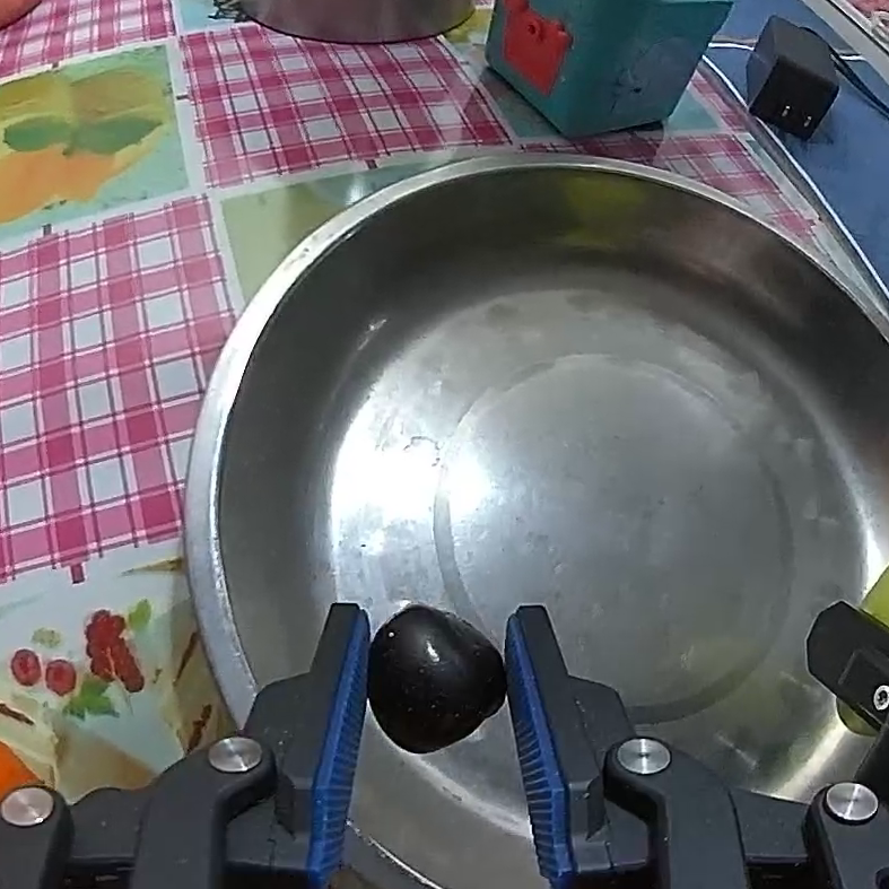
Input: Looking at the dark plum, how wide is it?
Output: 2.3cm
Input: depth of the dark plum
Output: 10.4cm
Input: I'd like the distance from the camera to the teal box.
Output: 21.5cm
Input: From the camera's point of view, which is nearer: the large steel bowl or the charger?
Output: The large steel bowl
